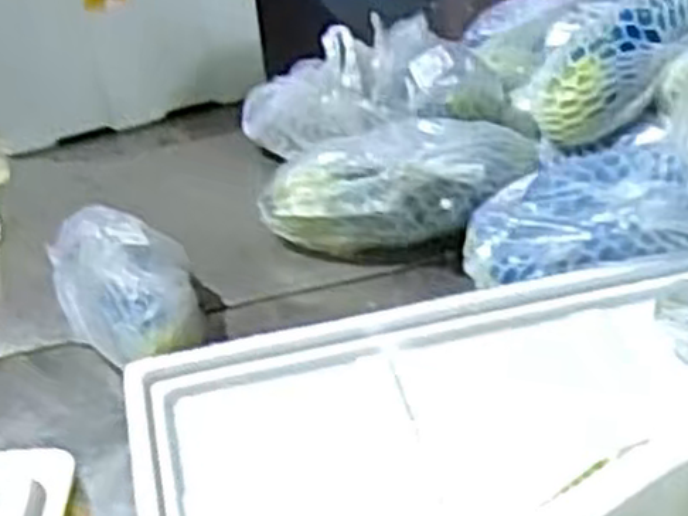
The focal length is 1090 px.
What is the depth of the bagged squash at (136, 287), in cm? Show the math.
Endpoints: (89, 205), (140, 360)
True size ≈ 13.5 cm
Size in the image = sqrt((140 - 89)^2 + (360 - 205)^2) = 163 px
Distance = focal length * true size / size in the image = 1090 * 13.5 / 163 = 90.3 cm
